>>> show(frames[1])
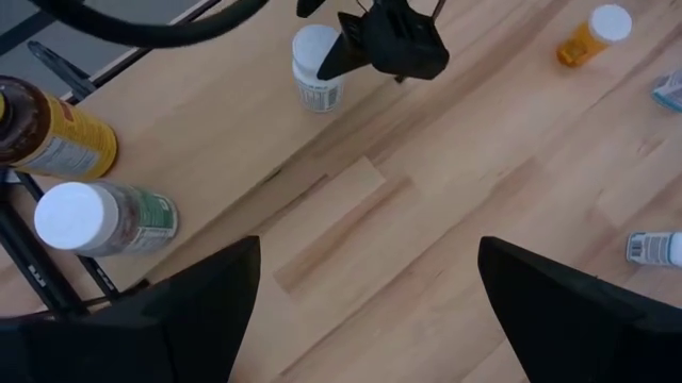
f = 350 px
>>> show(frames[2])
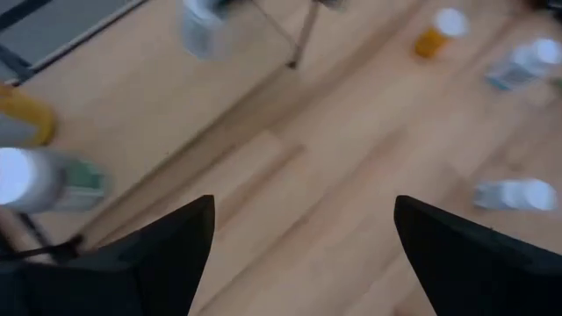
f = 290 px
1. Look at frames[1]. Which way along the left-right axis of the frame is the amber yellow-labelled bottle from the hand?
right
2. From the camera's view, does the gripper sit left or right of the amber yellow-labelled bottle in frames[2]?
right
